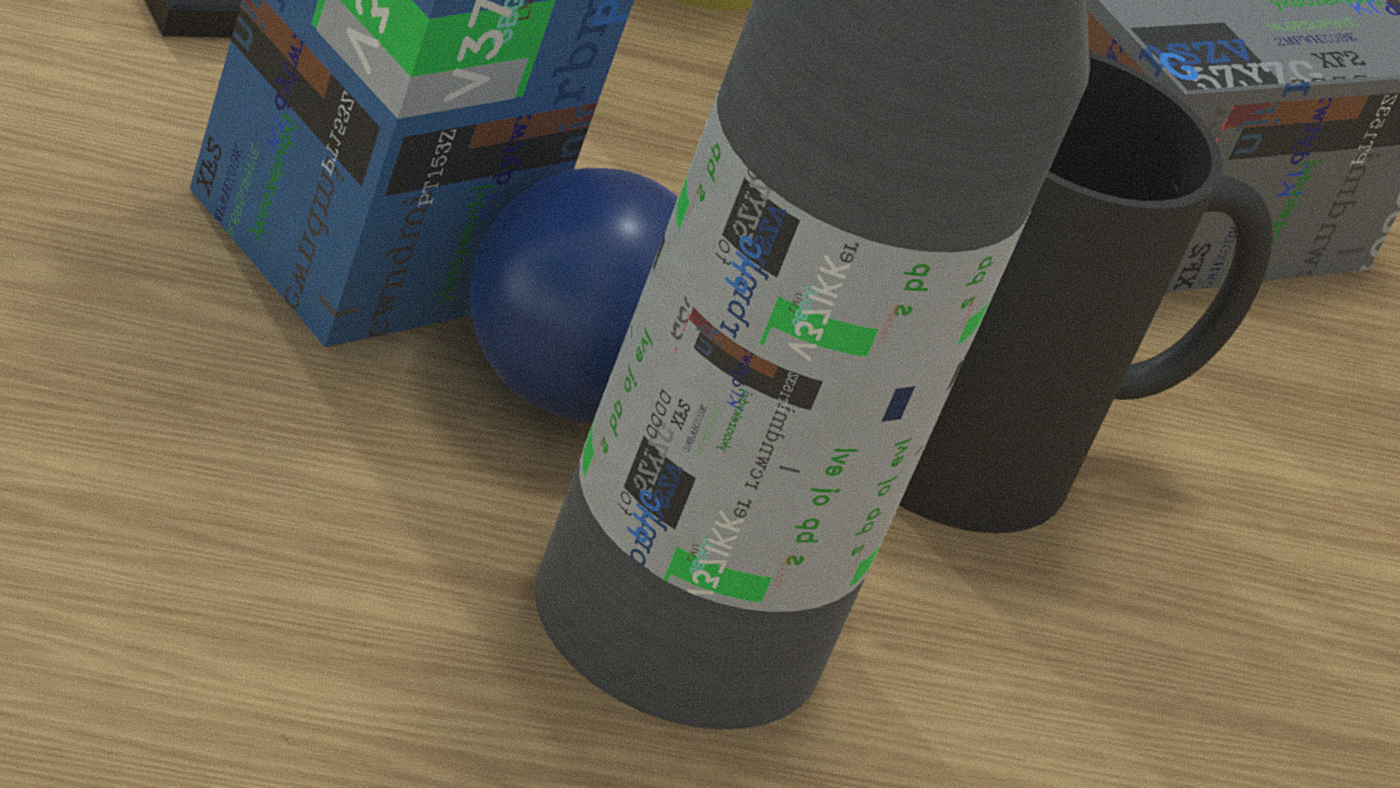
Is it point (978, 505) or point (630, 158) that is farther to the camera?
point (630, 158)

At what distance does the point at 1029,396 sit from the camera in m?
0.97

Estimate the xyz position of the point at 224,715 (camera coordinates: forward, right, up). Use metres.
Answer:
(0.861, -0.110, -0.074)

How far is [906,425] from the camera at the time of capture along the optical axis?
863 millimetres

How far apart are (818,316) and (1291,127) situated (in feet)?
1.02

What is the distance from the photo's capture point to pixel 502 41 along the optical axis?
93.9cm

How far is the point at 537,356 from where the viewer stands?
3.120 feet

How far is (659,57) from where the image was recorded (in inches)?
44.90

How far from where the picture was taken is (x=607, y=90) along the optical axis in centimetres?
111.7

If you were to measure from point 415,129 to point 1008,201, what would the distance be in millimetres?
183

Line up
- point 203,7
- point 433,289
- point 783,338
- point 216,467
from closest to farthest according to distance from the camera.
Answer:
1. point 783,338
2. point 216,467
3. point 433,289
4. point 203,7

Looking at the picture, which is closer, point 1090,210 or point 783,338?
point 783,338

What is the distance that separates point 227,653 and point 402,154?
0.470 feet

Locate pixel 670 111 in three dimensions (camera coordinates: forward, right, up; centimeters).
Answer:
(111.9, -0.9, 8.5)

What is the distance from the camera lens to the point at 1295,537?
3.438 ft

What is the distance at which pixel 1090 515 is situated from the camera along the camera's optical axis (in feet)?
3.37

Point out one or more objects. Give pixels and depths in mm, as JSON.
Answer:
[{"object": "ball", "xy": [566, 283], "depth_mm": 944}]

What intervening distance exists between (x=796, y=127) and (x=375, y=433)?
0.627 feet
